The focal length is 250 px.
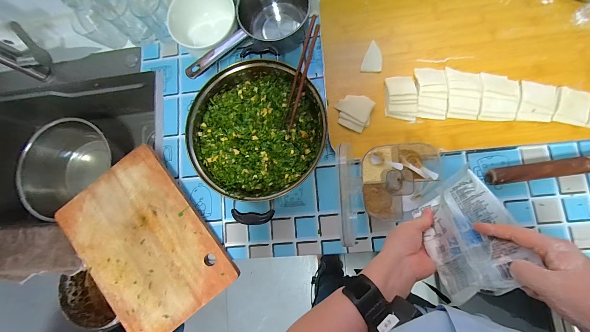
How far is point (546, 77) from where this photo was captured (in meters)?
0.477

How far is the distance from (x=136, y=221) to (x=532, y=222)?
771 mm

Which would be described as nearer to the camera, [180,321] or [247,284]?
[180,321]

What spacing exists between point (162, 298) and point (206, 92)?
420 millimetres

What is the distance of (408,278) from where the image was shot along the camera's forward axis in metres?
0.318

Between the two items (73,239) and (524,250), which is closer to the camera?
(524,250)

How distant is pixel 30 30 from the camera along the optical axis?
24.42 inches

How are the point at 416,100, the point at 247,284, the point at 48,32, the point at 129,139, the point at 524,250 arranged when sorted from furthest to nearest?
the point at 247,284
the point at 129,139
the point at 48,32
the point at 416,100
the point at 524,250

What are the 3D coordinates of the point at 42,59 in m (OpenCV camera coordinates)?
(-0.592, -0.251, 0.583)

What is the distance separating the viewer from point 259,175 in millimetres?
496

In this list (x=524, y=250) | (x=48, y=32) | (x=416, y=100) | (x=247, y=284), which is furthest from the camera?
(x=247, y=284)

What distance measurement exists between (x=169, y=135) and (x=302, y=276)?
89.0 centimetres

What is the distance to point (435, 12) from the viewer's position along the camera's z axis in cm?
51.6

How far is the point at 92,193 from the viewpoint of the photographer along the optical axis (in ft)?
1.765

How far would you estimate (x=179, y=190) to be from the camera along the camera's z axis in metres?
0.525

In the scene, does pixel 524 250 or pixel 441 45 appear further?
pixel 441 45

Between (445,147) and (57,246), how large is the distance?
0.851 meters

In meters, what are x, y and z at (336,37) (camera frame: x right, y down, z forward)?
(0.090, -0.279, 0.538)

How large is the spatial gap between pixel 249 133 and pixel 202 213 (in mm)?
205

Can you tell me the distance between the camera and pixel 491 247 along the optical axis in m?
0.297

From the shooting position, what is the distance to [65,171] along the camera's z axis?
2.495ft

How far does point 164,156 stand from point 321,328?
481 mm

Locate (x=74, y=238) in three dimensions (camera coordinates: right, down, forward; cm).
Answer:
(-46.1, 15.2, 52.0)
